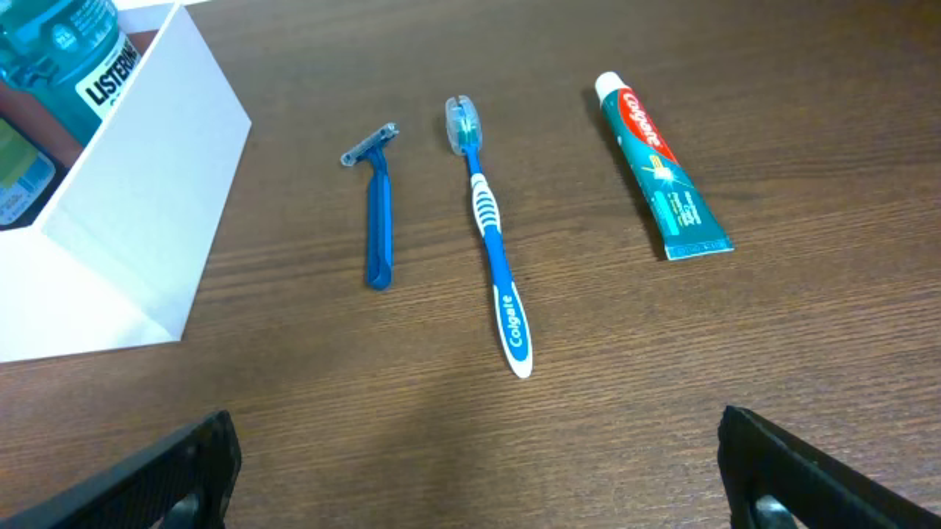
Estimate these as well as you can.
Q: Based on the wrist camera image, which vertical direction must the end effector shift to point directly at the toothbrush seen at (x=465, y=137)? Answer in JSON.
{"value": "up"}

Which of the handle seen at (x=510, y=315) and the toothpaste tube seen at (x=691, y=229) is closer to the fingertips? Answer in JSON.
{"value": "handle"}

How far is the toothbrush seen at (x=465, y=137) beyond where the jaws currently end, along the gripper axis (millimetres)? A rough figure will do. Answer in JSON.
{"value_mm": 239}

